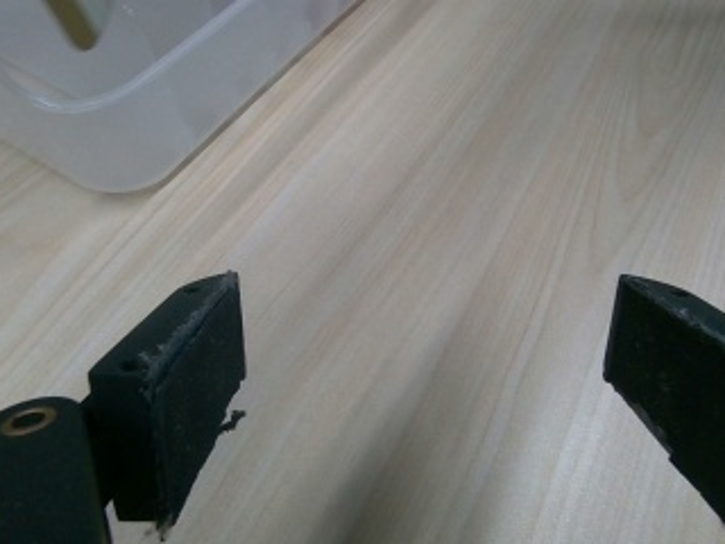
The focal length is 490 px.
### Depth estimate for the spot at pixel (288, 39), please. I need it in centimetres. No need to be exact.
Depth: 21 centimetres.

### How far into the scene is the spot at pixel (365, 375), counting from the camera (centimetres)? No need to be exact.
Around 16 centimetres.

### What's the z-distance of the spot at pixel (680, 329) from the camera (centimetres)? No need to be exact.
I'd say 7 centimetres.

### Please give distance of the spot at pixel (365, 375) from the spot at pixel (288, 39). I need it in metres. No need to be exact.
Roughly 0.14 metres in a straight line.

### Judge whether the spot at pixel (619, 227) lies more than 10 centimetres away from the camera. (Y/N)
Y

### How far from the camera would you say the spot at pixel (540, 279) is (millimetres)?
The depth is 179 millimetres.

